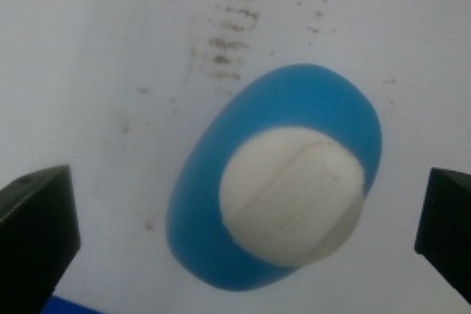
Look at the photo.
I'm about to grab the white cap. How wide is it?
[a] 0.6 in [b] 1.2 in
b
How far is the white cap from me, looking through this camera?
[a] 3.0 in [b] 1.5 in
a
